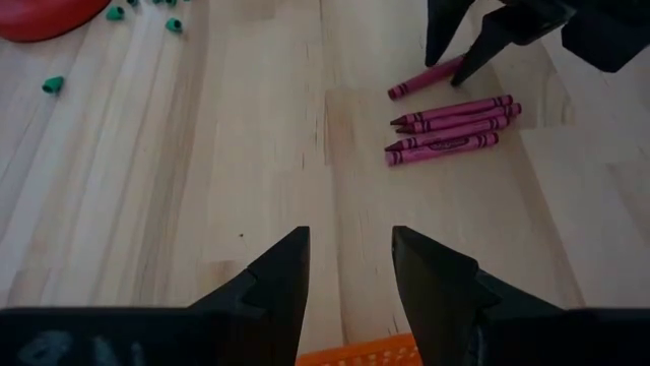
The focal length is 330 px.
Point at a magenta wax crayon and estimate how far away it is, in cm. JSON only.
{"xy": [498, 123], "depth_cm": 24.0}
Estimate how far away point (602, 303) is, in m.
0.184
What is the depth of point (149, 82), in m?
0.308
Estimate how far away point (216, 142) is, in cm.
26.7
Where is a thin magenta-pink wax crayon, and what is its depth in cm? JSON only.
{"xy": [465, 143], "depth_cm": 23.5}
